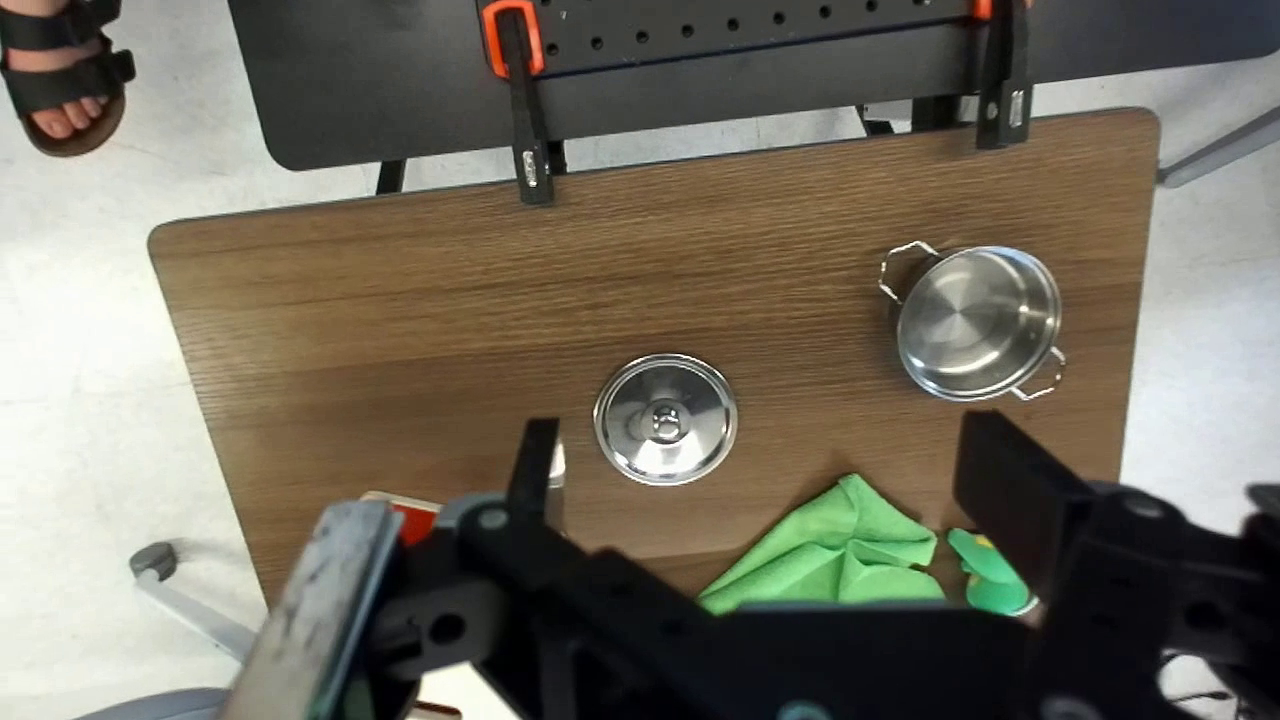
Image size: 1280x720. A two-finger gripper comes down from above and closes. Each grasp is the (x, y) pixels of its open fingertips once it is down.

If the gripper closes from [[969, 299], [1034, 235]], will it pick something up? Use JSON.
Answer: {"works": true}

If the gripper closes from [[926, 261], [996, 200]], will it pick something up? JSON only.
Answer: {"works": false, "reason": "finger_hits_object"}

